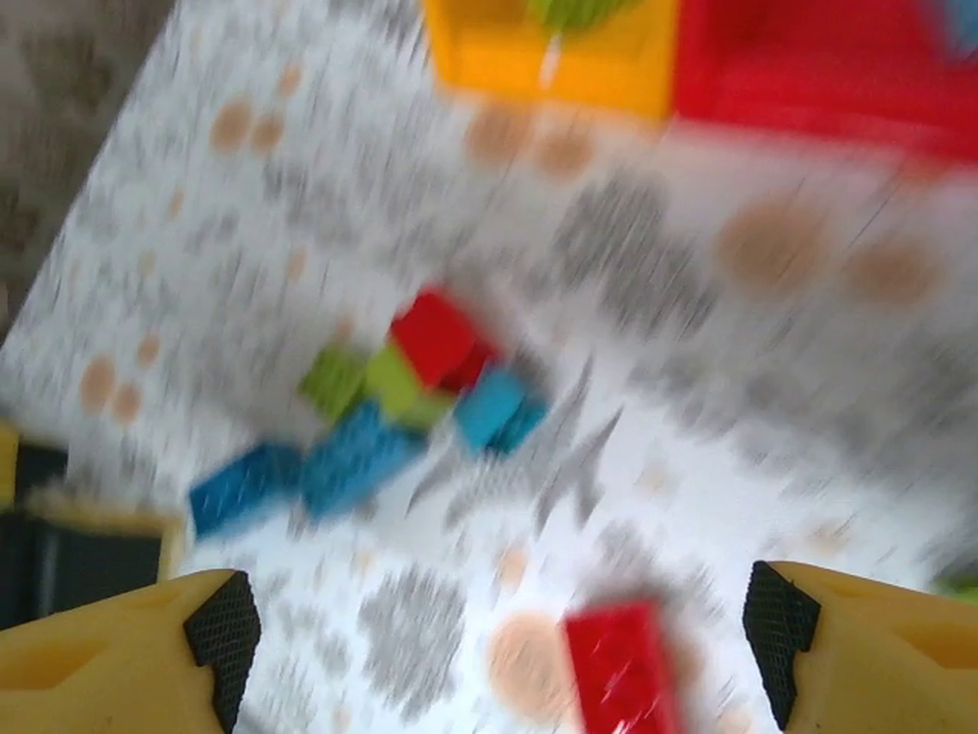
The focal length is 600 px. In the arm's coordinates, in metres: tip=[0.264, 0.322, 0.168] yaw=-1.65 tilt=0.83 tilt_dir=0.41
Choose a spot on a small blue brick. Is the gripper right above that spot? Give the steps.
Small blue brick: pixel (483, 412)
Going straight down, the gripper lands at: (682, 556)
Error right in the image ≈ -0.068 m
Error up in the image ≈ 0.058 m
Image right, in the arm's axes = (cos(yaw), sin(yaw)) = (cos(-1.65), sin(-1.65)) = (-0.079, -0.997)
Image up, in the arm's axes = (-sin(yaw), cos(yaw)) = (0.997, -0.079)
Move = error right · image right + error up · image up = -0.068 · (-0.079, -0.997) + 0.058 · (0.997, -0.079) = (0.063, 0.063) m
New position = tip + move = (0.264, 0.322) + (0.063, 0.063) = (0.327, 0.385) m
Length of the move = √(0.063² + 0.063²) = 0.089 m
Lined up (within 0.02 m)? 0.089 ≥ 0.02, so no
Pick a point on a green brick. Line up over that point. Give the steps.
Green brick: pixel (330, 383)
Going straight down, the gripper lands at: (682, 556)
Error right in the image ≈ -0.157 m
Error up in the image ≈ 0.083 m
Image right, in the arm's axes = (cos(yaw), sin(yaw)) = (cos(-1.65), sin(-1.65)) = (-0.079, -0.997)
Image up, in the arm's axes = (-sin(yaw), cos(yaw)) = (0.997, -0.079)
Move = error right · image right + error up · image up = -0.157 · (-0.079, -0.997) + 0.083 · (0.997, -0.079) = (0.095, 0.150) m
New position = tip + move = (0.264, 0.322) + (0.095, 0.150) = (0.359, 0.472) m
Length of the move = √(0.095² + 0.150²) = 0.178 m
Lined up already (within 0.02 m)? 0.178 ≥ 0.02, so no
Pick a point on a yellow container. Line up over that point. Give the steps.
Yellow container: pixel (491, 49)
Going straight down, the gripper lands at: (682, 556)
Error right in the image ≈ -0.051 m
Error up in the image ≈ 0.215 m
Image right, in the arm's axes = (cos(yaw), sin(yaw)) = (cos(-1.65), sin(-1.65)) = (-0.079, -0.997)
Image up, in the arm's axes = (-sin(yaw), cos(yaw)) = (0.997, -0.079)
Move = error right · image right + error up · image up = -0.051 · (-0.079, -0.997) + 0.215 · (0.997, -0.079) = (0.218, 0.034) m
New position = tip + move = (0.264, 0.322) + (0.218, 0.034) = (0.482, 0.356) m
Length of the move = √(0.218² + 0.034²) = 0.221 m
Lined up already (within 0.02 m)? 0.221 ≥ 0.02, so no
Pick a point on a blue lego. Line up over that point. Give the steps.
Blue lego: pixel (260, 477)
Going straight down, the gripper lands at: (682, 556)
Error right in the image ≈ -0.199 m
Error up in the image ≈ 0.038 m
Image right, in the arm's axes = (cos(yaw), sin(yaw)) = (cos(-1.65), sin(-1.65)) = (-0.079, -0.997)
Image up, in the arm's axes = (-sin(yaw), cos(yaw)) = (0.997, -0.079)
Move = error right · image right + error up · image up = -0.199 · (-0.079, -0.997) + 0.038 · (0.997, -0.079) = (0.054, 0.195) m
New position = tip + move = (0.264, 0.322) + (0.054, 0.195) = (0.318, 0.517) m
Length of the move = √(0.054² + 0.195²) = 0.202 m
Lined up already (within 0.02 m)? 0.202 ≥ 0.02, so no
